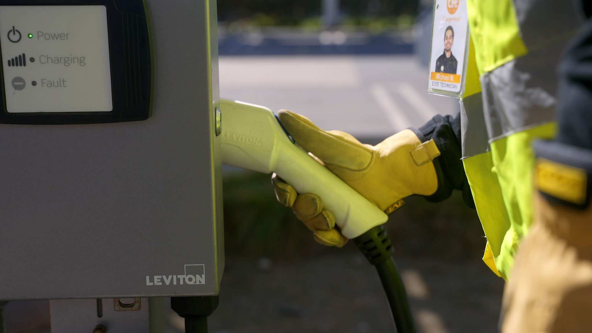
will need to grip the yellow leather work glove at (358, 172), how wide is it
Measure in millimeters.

about 114 mm

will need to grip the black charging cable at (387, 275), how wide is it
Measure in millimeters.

about 20 mm

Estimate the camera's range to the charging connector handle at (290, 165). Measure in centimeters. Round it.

about 83 cm

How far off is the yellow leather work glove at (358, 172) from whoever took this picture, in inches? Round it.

about 34 in

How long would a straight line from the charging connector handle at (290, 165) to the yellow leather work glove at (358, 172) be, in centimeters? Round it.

about 8 cm

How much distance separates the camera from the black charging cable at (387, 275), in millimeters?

about 872 mm

